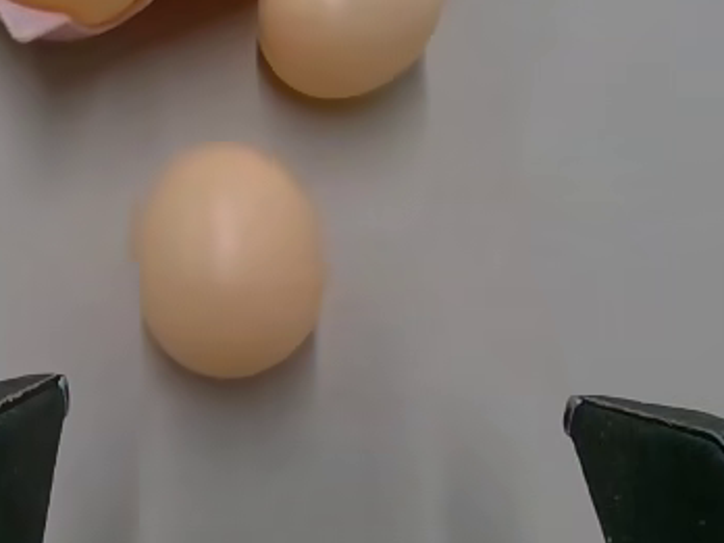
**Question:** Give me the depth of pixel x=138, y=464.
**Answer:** 15.9 cm

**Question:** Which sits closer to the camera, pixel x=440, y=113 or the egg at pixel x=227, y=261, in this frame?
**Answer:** the egg at pixel x=227, y=261

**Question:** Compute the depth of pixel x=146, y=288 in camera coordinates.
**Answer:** 16.0 cm

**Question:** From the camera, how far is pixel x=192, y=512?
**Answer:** 15.9 cm

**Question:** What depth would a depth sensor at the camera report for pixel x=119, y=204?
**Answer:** 18.0 cm

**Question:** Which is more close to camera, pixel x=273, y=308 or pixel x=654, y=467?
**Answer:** pixel x=654, y=467

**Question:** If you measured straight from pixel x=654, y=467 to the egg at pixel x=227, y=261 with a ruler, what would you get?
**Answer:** 8.8 cm

